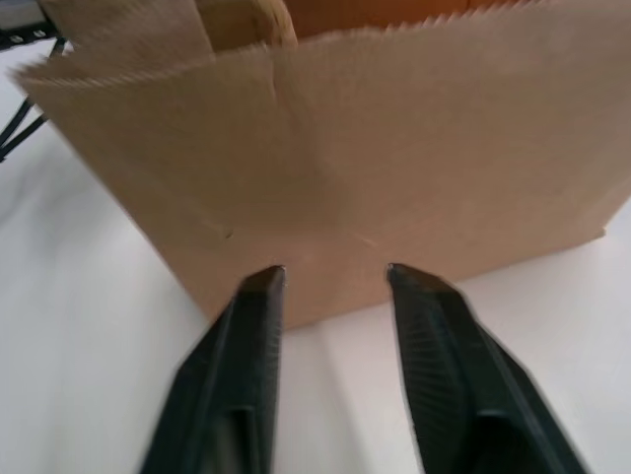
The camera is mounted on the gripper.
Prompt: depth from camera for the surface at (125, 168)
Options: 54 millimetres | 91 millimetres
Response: 91 millimetres

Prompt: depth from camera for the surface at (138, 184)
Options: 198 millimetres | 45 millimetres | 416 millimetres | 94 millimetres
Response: 94 millimetres

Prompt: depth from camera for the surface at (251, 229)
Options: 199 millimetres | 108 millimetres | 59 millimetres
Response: 108 millimetres

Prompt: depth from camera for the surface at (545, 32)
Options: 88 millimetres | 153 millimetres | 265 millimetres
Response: 88 millimetres

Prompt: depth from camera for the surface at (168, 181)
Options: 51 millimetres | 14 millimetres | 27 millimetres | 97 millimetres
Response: 97 millimetres

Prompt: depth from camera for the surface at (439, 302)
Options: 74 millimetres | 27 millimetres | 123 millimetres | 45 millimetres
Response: 74 millimetres

